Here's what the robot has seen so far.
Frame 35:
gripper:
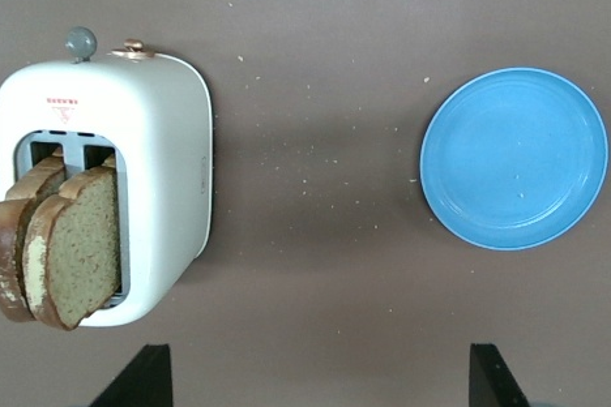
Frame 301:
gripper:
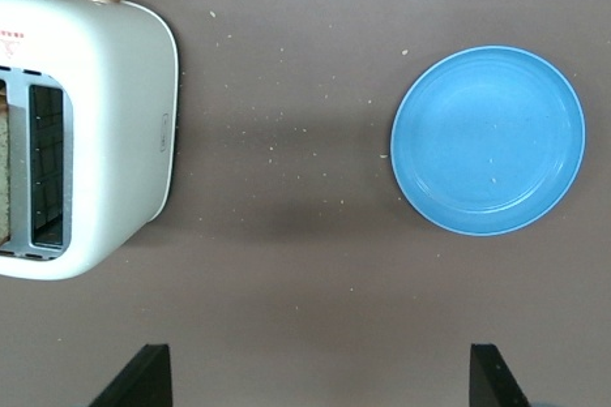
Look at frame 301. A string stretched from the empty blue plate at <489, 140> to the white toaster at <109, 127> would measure 14 in.
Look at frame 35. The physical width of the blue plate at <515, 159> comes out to 8 in.
